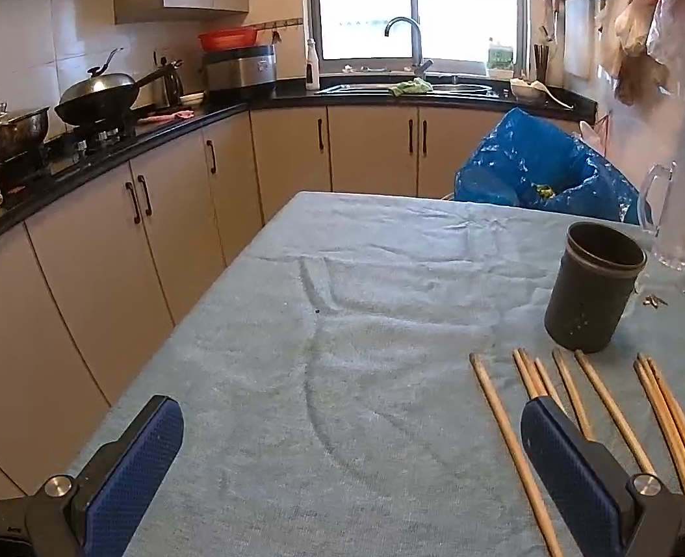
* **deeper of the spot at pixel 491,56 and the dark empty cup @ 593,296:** the spot at pixel 491,56
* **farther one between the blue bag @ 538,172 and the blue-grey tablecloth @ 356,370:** the blue bag
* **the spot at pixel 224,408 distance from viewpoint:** 0.291 m
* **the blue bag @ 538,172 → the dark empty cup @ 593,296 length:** 0.636 m
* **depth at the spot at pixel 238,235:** 1.669 m
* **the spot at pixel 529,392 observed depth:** 0.287 m
